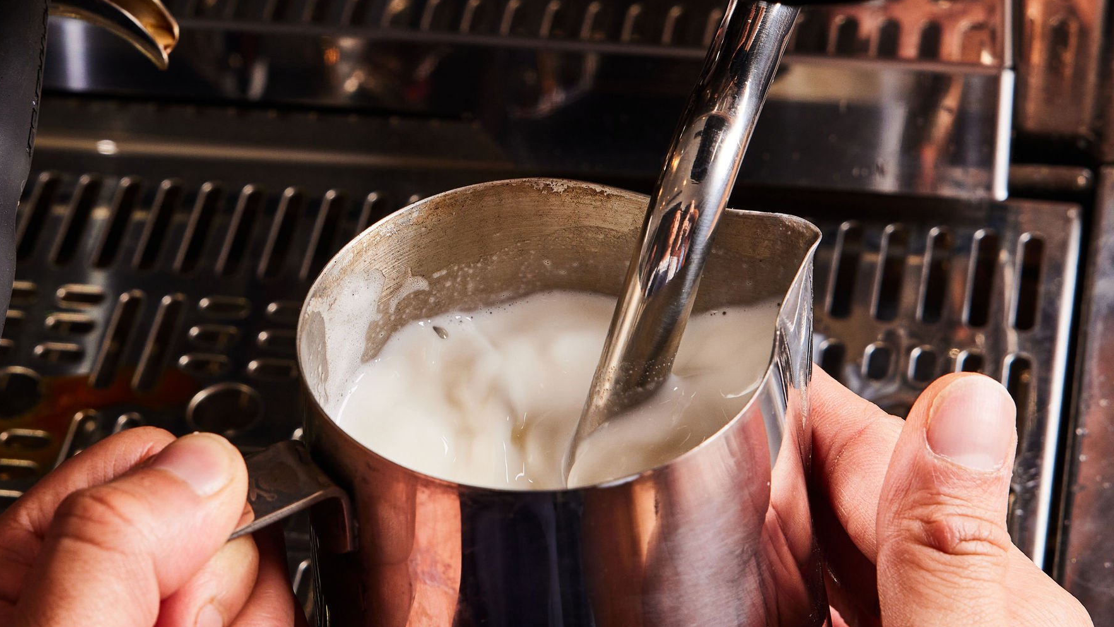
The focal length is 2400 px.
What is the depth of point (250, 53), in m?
0.578
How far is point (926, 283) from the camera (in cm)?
53.1
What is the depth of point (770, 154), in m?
0.556
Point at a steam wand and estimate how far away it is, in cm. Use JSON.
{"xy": [685, 214], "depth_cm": 38.7}
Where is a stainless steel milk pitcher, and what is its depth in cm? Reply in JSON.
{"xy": [565, 620], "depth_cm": 36.8}
